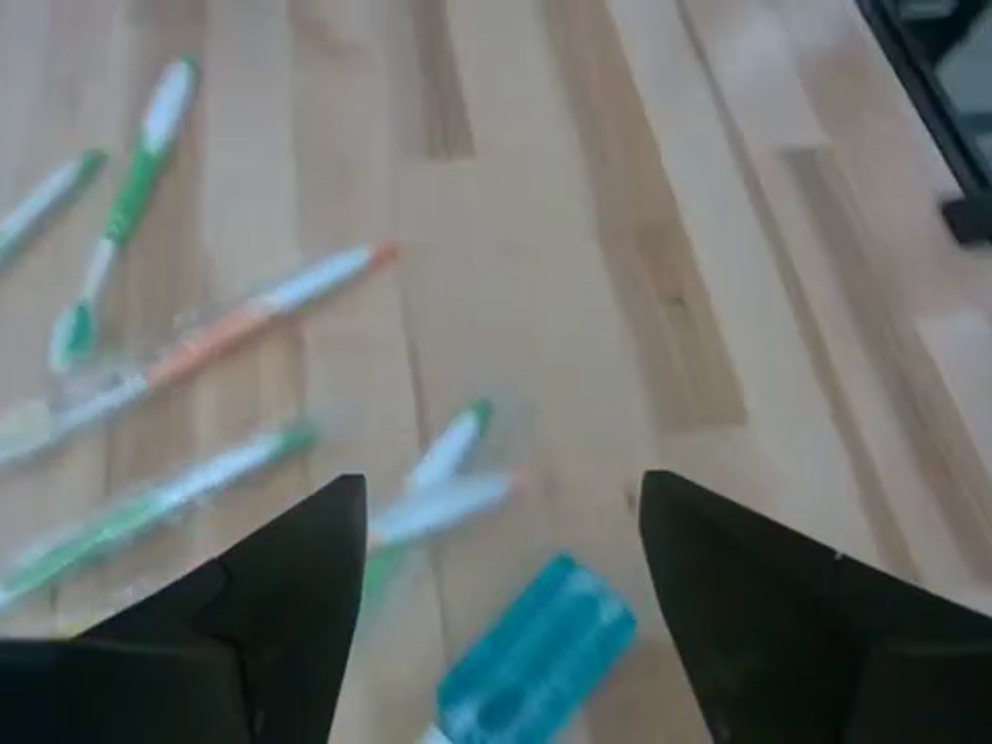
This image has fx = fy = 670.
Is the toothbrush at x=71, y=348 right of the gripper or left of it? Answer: Left, judging by the image.
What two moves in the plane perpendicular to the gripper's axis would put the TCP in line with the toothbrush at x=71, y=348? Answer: It's 6.6 in to the left and 1.1 in down in the gripper's frame.
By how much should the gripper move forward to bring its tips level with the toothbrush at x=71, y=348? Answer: 6.5 in or so.
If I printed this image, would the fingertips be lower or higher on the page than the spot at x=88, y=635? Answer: The fingertips are higher in the image.
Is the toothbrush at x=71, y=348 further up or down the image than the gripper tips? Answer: In the image, the toothbrush at x=71, y=348 appears further up.
